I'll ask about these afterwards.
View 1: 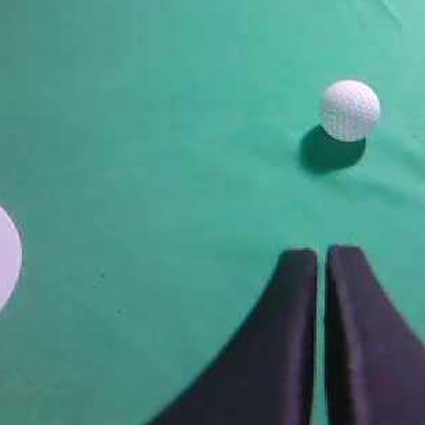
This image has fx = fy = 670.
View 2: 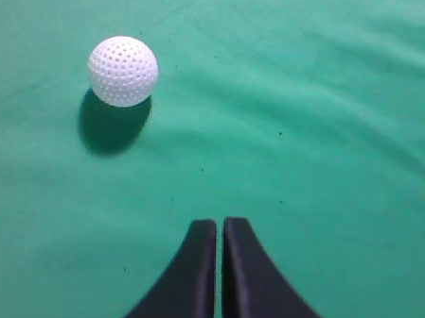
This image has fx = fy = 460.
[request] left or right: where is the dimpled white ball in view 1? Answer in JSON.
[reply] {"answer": "right"}
